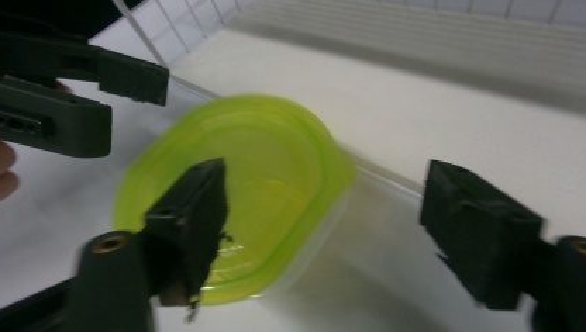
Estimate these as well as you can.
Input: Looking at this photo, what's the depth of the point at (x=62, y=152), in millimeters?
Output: 121 millimeters.
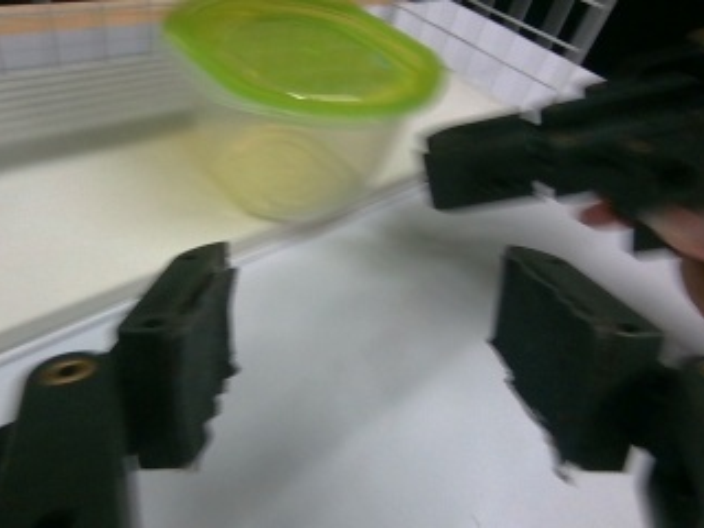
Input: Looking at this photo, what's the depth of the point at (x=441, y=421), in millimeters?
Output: 171 millimeters.
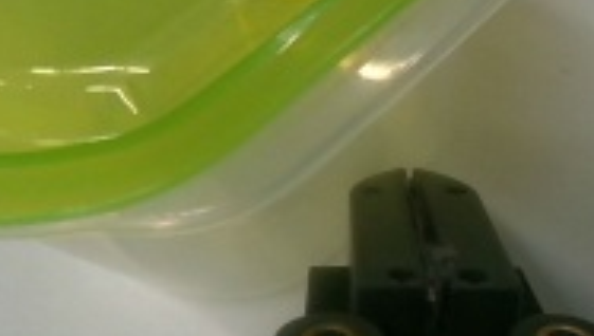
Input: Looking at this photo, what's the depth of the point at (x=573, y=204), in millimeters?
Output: 114 millimeters.
